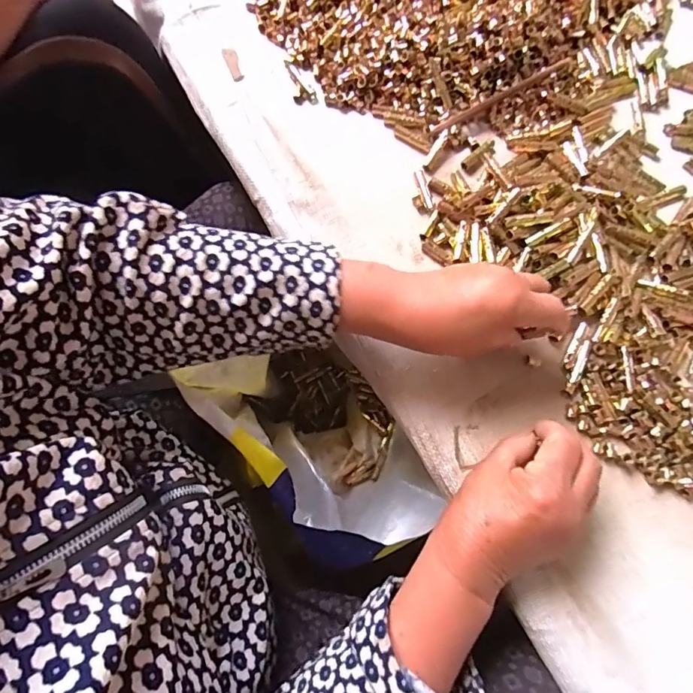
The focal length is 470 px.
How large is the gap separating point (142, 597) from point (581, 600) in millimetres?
287

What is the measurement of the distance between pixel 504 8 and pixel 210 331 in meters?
0.443

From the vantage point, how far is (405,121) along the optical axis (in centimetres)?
45.7

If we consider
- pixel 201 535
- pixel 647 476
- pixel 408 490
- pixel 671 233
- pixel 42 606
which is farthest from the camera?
pixel 408 490

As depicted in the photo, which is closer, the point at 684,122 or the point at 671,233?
the point at 671,233

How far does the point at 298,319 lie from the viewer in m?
0.306

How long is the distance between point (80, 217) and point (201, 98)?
0.798 feet

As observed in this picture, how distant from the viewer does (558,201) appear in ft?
1.372

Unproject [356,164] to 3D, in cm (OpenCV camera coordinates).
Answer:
(0.9, -16.9, 43.9)

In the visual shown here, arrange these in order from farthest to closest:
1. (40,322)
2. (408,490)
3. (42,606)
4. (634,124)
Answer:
1. (408,490)
2. (634,124)
3. (40,322)
4. (42,606)

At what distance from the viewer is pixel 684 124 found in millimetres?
477

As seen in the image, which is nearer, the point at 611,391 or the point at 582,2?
the point at 611,391

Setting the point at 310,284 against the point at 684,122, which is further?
the point at 684,122

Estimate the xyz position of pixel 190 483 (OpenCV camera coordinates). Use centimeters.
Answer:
(-10.7, 9.4, 32.6)

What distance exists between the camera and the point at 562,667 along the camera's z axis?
1.030 ft

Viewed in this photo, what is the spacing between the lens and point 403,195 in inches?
16.85

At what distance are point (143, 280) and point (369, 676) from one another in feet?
0.886

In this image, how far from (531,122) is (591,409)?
0.289m

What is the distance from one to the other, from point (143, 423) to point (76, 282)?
0.152 m

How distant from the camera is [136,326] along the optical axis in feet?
0.996

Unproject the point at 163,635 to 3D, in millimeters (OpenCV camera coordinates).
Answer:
(-96, 151, 247)

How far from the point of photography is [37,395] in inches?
10.96

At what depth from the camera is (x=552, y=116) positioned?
471 millimetres
